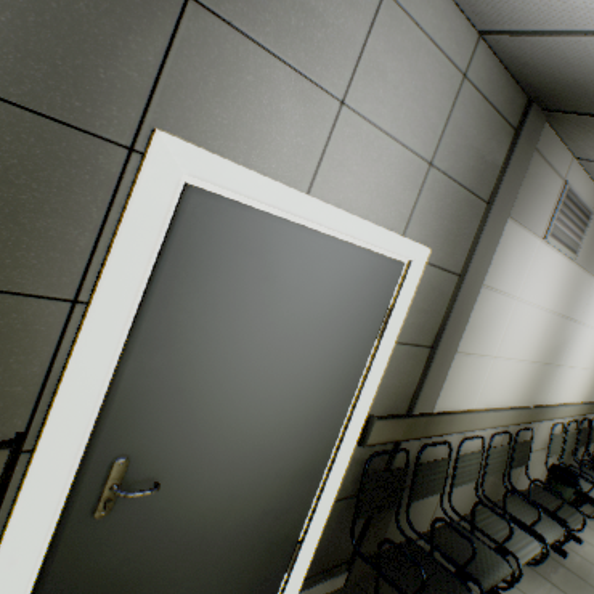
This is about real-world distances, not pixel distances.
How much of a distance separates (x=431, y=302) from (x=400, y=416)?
72 cm

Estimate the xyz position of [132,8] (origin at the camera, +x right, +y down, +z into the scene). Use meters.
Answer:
(-0.46, -0.80, 1.29)

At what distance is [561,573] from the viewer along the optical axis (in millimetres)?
5092

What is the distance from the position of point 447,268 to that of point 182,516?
1.98 m

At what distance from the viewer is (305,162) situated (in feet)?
6.55

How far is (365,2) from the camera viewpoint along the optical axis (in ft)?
6.20

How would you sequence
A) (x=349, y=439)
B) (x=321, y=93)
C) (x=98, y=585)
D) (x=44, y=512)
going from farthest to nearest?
(x=349, y=439), (x=98, y=585), (x=321, y=93), (x=44, y=512)

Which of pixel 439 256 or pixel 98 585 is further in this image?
pixel 439 256

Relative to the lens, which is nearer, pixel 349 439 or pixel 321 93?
pixel 321 93

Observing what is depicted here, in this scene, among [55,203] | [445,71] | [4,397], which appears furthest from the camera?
[445,71]

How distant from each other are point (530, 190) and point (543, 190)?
239 millimetres

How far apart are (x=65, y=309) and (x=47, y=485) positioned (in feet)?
1.94

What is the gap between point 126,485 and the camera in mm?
1958

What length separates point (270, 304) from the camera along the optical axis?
2.14m

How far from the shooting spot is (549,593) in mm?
4685

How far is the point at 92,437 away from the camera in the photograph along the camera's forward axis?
1763 mm

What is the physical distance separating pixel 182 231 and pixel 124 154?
1.10ft

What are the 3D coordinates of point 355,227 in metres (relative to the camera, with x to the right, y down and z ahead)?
(0.26, -0.33, 2.34)

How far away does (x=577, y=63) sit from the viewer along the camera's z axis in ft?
8.10

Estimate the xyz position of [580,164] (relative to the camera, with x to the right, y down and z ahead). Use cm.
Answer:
(228, -110, 419)

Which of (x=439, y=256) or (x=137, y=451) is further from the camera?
(x=439, y=256)

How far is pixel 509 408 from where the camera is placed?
4842 mm

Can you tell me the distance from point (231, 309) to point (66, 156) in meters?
0.87
